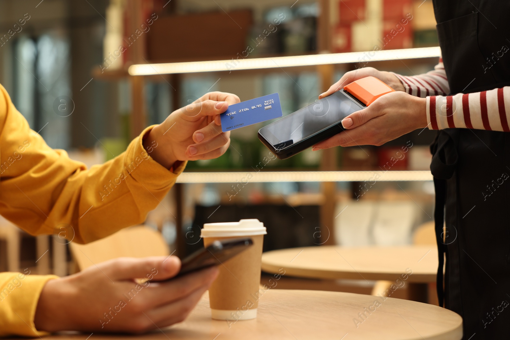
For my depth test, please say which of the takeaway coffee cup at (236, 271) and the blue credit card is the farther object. the blue credit card
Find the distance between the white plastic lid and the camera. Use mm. 954 mm
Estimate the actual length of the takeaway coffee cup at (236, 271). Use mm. 127 mm
